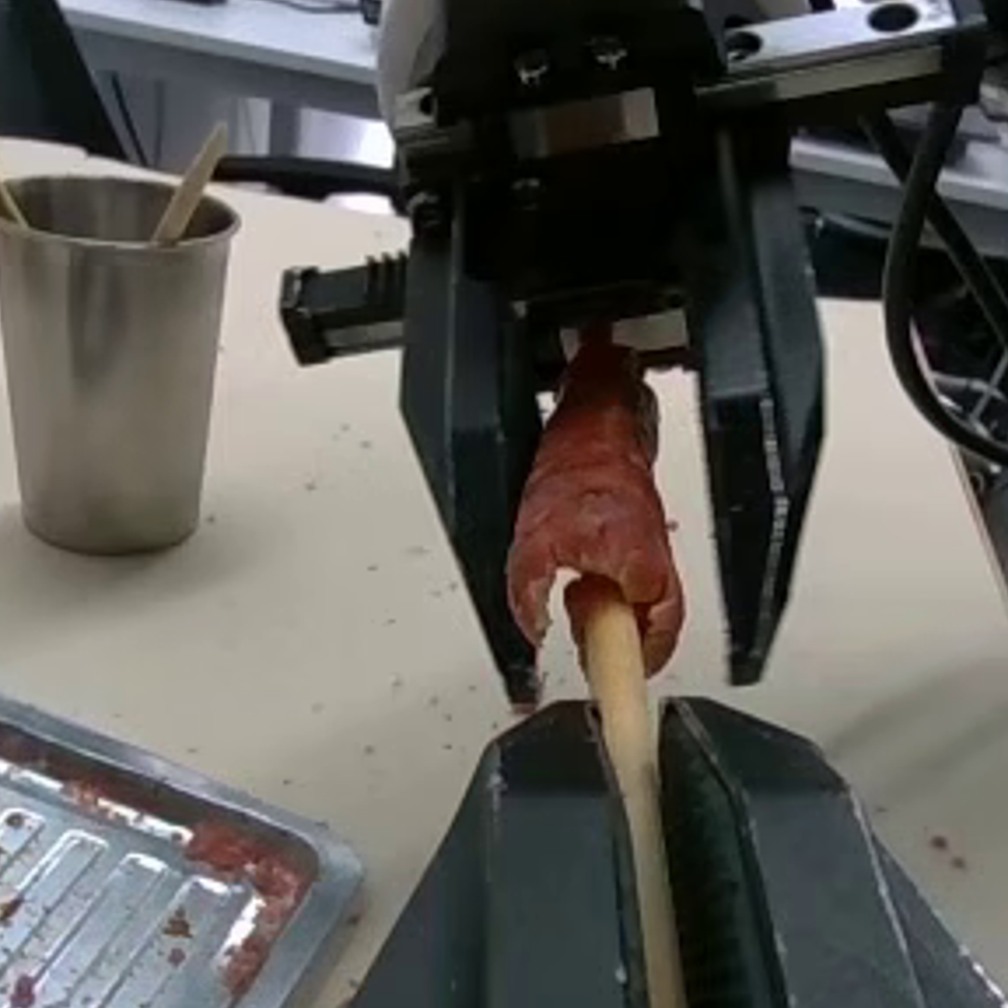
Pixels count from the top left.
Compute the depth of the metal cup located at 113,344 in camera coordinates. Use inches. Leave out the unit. 13.6
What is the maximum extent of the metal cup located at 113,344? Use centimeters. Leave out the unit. 9.8
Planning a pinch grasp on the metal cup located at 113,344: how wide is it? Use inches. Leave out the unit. 2.1
